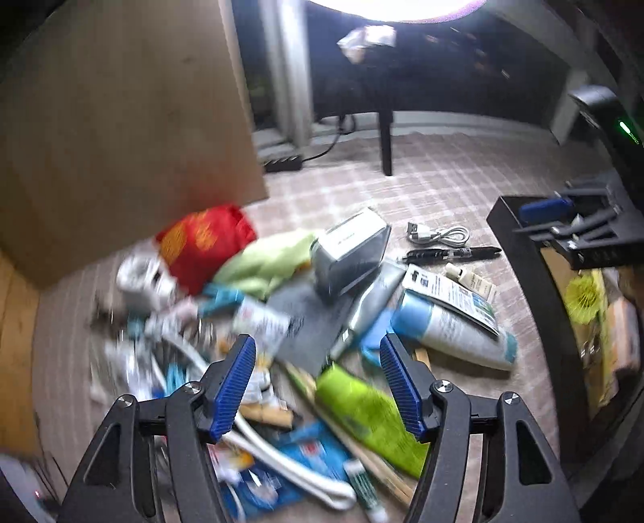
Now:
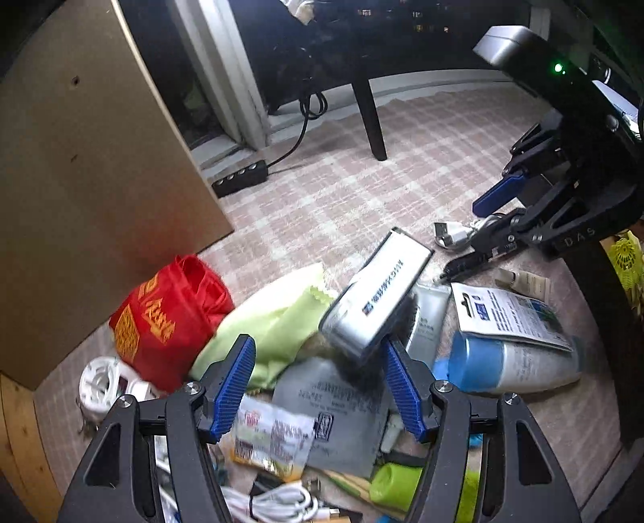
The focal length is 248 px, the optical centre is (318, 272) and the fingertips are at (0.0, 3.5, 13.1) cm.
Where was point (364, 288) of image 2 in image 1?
[339, 233]
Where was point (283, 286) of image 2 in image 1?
[293, 234]
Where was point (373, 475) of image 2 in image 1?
[319, 377]
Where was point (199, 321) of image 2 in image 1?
[232, 242]
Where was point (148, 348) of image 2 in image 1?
[188, 254]
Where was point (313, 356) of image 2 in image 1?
[300, 280]
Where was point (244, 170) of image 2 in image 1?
[285, 159]
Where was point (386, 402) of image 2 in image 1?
[341, 320]
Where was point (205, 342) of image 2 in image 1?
[232, 256]
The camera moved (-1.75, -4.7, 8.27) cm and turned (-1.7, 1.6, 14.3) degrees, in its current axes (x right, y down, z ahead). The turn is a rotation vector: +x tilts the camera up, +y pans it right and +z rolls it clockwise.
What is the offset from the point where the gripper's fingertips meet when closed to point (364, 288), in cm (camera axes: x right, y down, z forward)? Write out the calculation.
In image 1: (339, 233)
Lens distortion: small
Corrected for the turn = (339, 233) rotated by (1.7, -1.6, -14.3) degrees = (321, 222)
Disparity in y = 222 - 288 = -66 px
Pixels from centre = 222 - 272 = -50 px
Depth = (focal length * move down - pixels from centre * move ahead) / disparity = (248 * (-4.7) - (-50) * 8.27) / (-66) = (-1165.6 - (-413.5)) / (-66) = -752.1 / (-66) = 11.4 cm
Right of the camera = (x - centre x) * depth / focal length = (364 - 318) * 11.4 / 248 = 2.1 cm
Down from the camera = (y - centre y) * depth / focal length = (288 - 272) * 11.4 / 248 = 0.7 cm
From the fingertips = (right, down, depth) - fingertips = (2.1, 0.7, 11.4) - (0.0, 3.5, 13.1) = (2.1, -2.8, -1.7) cm
Would the fingertips close on that exact spot? no
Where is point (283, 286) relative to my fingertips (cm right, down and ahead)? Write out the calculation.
In image 1: (293, 234)
Lens distortion: small
Corrected for the turn = (293, 234) rotated by (1.7, -1.6, -14.3) degrees = (276, 235)
Disparity in y = 235 - 286 = -51 px
Pixels from centre = 235 - 272 = -37 px
Depth = (focal length * move down - pixels from centre * move ahead) / disparity = (248 * (-4.7) - (-37) * 8.27) / (-51) = (-1165.6 - (-305.99)) / (-51) = -859.61 / (-51) = 16.9 cm
Right of the camera = (x - centre x) * depth / focal length = (283 - 318) * 16.9 / 248 = -2.4 cm
Down from the camera = (y - centre y) * depth / focal length = (286 - 272) * 16.9 / 248 = 1.0 cm
From the fingertips = (right, down, depth) - fingertips = (-2.4, 1.0, 16.9) - (0.0, 3.5, 13.1) = (-2.4, -2.5, 3.8) cm
Would the fingertips close on that exact spot? no
